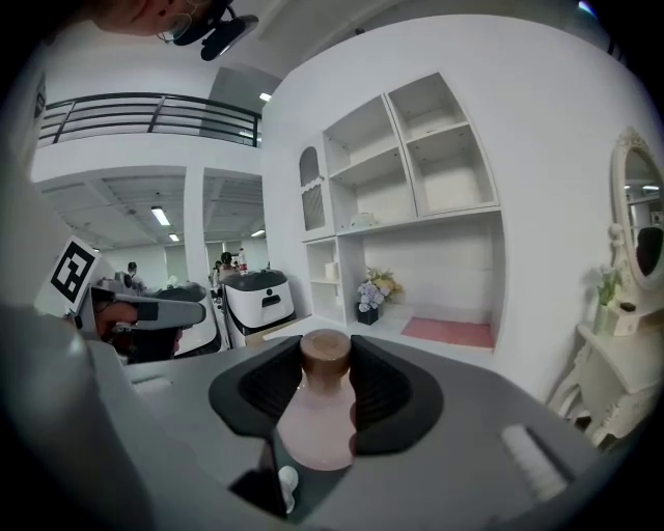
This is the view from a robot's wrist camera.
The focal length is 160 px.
[request] Find the distance between the brown cylindrical cap located at [325, 356] and the camera. Use centimetres. Return JSON.
[reply] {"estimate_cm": 8.2}
[request] Find the distance between the point at [380, 199] and the camera. Use centimetres. Return JSON.
[reply] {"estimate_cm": 86.1}
[request] Find the distance between the point at [200, 241] and the camera. Use centimetres. Return JSON.
[reply] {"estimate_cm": 138.4}
[request] Find the distance between the point at [232, 234] and the camera. Use centimetres. Return JSON.
[reply] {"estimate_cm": 403.5}
[request] Find the distance between the point at [209, 207] and the camera. Use centimetres. Return JSON.
[reply] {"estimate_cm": 266.2}
